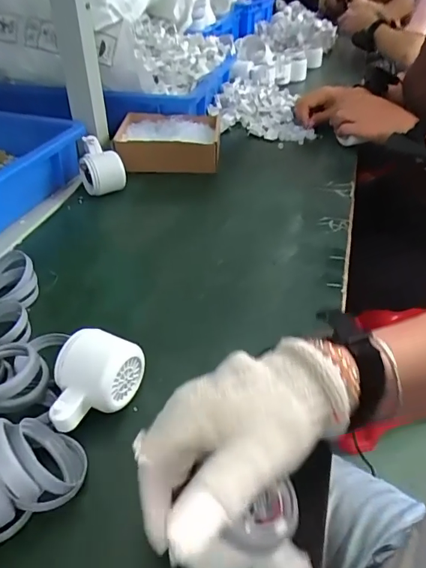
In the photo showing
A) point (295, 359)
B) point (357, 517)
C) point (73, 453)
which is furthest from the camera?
point (357, 517)

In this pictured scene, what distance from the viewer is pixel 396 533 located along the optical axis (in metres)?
0.430

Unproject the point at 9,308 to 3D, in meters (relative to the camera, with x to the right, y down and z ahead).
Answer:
(-0.209, 0.026, 0.461)

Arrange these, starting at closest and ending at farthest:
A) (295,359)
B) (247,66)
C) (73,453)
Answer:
(295,359), (73,453), (247,66)

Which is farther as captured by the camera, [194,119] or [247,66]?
[247,66]

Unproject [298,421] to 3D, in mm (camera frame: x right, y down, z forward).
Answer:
(47, 75, 247)

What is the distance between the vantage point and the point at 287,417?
245 mm

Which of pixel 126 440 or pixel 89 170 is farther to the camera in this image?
pixel 89 170

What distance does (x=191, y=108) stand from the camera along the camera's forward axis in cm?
82.6

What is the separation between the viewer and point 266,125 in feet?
3.025

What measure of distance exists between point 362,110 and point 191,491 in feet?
2.487

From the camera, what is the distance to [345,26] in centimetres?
180.4

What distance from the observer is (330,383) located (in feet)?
0.850

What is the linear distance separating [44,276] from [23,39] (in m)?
0.534

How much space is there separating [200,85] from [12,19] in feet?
1.194

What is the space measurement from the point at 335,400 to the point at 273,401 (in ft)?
0.127

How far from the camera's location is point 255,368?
0.266 m

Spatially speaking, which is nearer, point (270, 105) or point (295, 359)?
point (295, 359)

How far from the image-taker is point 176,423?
0.836ft

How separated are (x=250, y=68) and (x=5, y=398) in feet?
3.890

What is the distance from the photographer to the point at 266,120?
944 millimetres

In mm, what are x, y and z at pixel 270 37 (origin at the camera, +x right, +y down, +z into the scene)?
(244, -1040, 1898)
